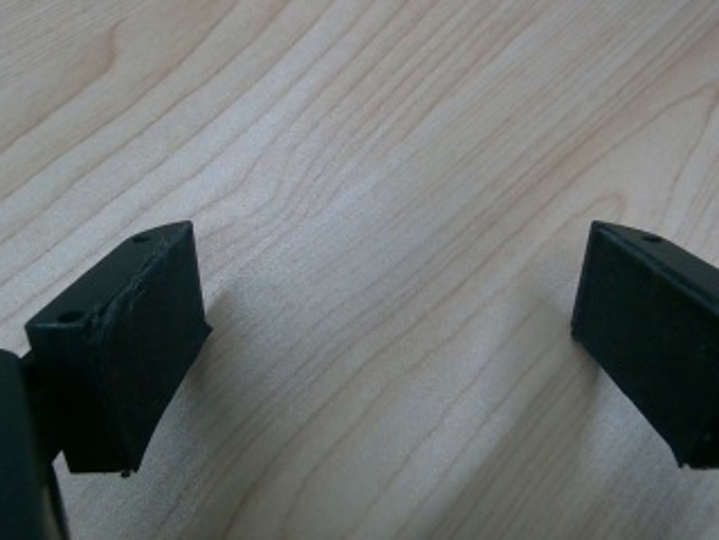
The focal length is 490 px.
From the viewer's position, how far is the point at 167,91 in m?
0.13

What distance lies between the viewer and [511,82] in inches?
5.20

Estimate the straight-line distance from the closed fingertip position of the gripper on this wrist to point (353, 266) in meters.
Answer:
0.008

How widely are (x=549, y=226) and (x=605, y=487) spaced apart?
0.187 ft

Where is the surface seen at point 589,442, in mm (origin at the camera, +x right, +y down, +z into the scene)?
(46, 35, 97)

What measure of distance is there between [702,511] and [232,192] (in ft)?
0.39

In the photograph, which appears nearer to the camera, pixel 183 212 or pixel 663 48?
pixel 183 212

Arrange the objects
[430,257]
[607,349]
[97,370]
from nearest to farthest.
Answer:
[97,370]
[607,349]
[430,257]

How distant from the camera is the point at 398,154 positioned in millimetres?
123

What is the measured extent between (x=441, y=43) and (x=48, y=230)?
4.42 inches

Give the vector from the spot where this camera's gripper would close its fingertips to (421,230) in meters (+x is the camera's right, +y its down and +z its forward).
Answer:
(0.010, -0.005, 0.007)

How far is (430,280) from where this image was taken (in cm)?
11.0

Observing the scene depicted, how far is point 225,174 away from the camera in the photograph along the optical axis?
0.392 ft

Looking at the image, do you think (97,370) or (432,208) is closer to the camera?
(97,370)

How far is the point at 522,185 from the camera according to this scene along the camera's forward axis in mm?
120

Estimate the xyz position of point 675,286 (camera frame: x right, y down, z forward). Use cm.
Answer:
(4.6, 0.2, 7.1)

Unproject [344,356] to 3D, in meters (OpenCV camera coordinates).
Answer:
(-0.003, 0.018, 0.103)

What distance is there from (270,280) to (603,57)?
0.11 meters

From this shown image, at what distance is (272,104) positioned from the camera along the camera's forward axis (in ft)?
0.42

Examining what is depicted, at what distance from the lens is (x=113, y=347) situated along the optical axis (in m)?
0.07

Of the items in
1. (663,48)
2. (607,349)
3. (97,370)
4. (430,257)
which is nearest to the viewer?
(97,370)

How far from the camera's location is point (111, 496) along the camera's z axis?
9.3cm

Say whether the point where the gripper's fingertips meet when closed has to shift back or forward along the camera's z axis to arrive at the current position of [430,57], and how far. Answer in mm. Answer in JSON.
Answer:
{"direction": "forward", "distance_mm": 27}

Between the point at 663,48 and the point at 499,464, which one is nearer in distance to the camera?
the point at 499,464

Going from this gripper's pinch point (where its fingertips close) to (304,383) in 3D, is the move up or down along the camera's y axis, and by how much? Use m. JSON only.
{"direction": "down", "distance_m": 0.028}

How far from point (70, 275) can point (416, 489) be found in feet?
0.29
